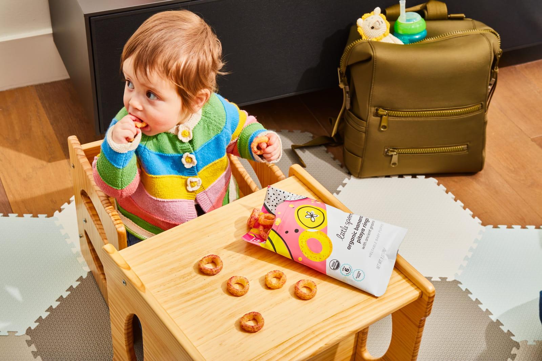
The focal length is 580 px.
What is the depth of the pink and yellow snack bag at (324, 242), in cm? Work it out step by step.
Opposite edges: (261, 210), (395, 263)
True size ≈ 23.7 cm
Apparent size = sqrt((395 - 261)^2 + (263 - 210)^2) = 144 px
Distance = focal length * true size / apparent size = 580 * 23.7 / 144 = 95.5 cm
